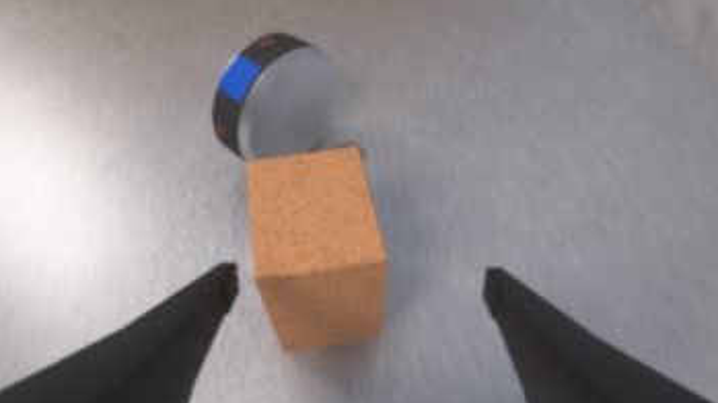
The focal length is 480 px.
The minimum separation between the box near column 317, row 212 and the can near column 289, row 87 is 1.9 inches.
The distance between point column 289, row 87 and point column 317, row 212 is 4.2 inches.
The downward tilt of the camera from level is 52°.
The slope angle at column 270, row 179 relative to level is 0°.
